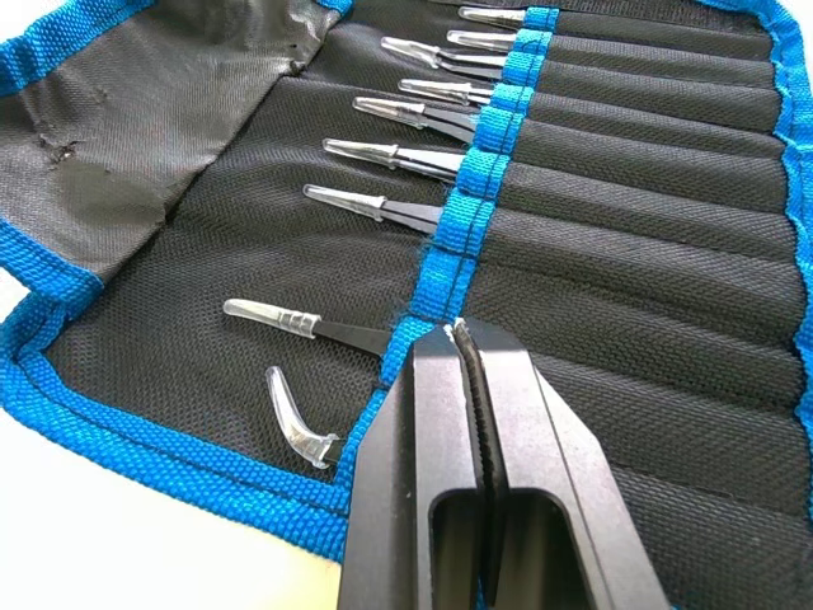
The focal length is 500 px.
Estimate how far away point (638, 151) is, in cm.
14.8
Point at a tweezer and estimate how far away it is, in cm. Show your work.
Pixel: (455, 123)
Opposite edges: (354, 106), (473, 128)
Span in the image = sqrt((473 - 354)^2 + (128 - 106)^2) = 121 px
Real span: about 3.9 cm
Distance from the camera = focal length * real span / span in the image = 500 * 3.9 / 121 = 16.1 cm
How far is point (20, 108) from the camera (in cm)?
14.4
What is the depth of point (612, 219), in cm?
12.8
